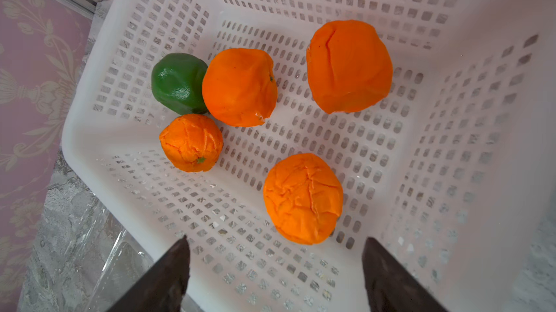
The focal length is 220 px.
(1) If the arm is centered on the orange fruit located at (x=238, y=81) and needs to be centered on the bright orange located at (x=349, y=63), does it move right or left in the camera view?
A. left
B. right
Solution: B. right
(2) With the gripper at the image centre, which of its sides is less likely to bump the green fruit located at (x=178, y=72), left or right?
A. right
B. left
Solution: A. right
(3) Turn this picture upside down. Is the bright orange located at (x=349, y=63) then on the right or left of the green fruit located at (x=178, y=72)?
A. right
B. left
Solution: B. left
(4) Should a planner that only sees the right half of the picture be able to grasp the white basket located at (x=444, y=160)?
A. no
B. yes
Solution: B. yes
